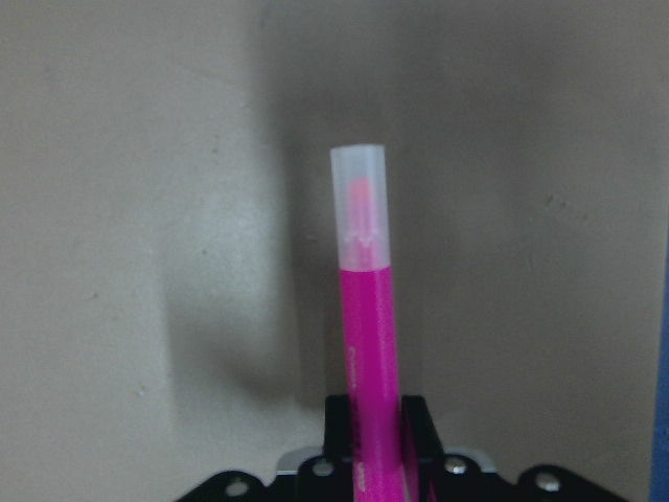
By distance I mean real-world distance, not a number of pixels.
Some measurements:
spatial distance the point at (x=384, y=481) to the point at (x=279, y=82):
12 cm
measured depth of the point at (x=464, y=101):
15 cm
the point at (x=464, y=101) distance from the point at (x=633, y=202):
6 cm
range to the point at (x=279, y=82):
14 cm
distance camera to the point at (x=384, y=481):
14 cm
